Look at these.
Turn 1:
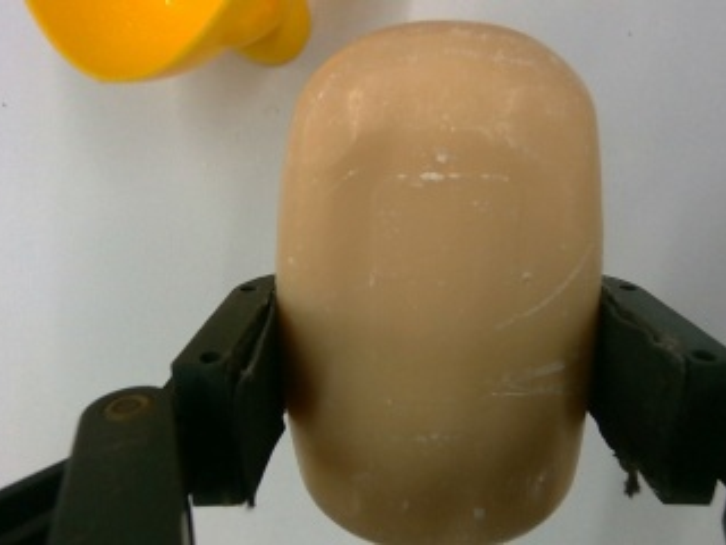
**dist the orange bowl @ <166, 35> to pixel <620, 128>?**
Approximately 5.3 in.

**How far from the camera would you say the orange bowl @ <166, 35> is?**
Somewhere near 5.2 in.

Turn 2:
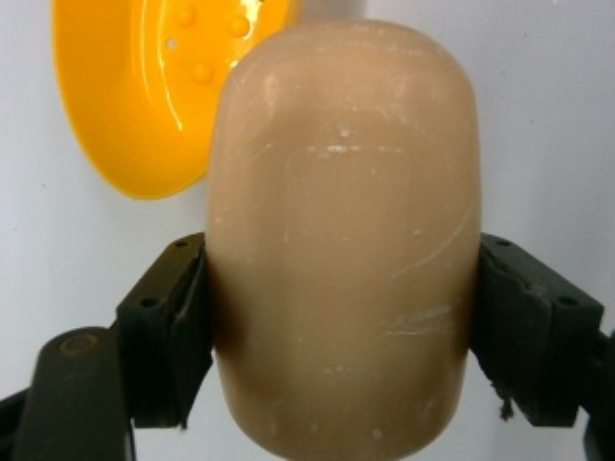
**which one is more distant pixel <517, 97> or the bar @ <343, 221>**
Probably pixel <517, 97>.

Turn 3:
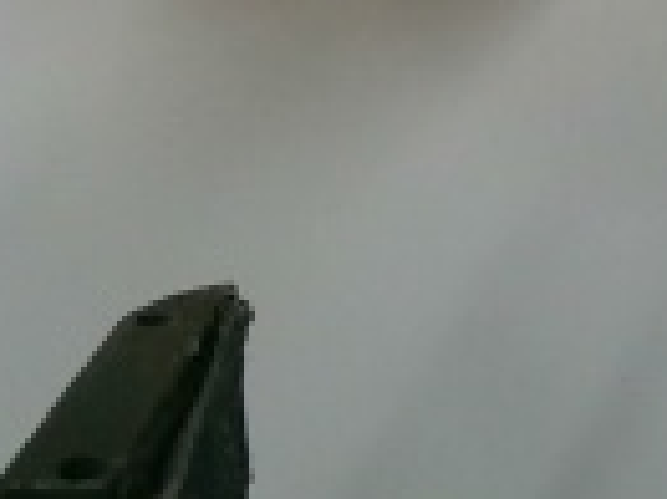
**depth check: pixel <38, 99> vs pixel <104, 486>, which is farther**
Pixel <38, 99> is the farther one.

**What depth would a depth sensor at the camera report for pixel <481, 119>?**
Maybe 8.0 in.

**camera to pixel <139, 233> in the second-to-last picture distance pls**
I'd say 7.9 in.

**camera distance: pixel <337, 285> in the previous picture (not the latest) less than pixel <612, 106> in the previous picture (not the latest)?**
yep

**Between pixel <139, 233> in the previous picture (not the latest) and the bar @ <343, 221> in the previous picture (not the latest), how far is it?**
6.1 in or so.

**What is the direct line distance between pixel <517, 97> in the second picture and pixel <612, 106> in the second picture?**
Best guess: 1.3 in.

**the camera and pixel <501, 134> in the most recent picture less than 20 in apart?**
yep

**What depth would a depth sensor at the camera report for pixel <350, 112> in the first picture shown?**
About 2.9 in.

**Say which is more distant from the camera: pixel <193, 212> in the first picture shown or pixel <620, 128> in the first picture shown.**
That would be pixel <193, 212> in the first picture shown.

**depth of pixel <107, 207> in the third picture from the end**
Estimated at 7.7 in.

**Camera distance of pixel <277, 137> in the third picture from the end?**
That's 6.9 in.

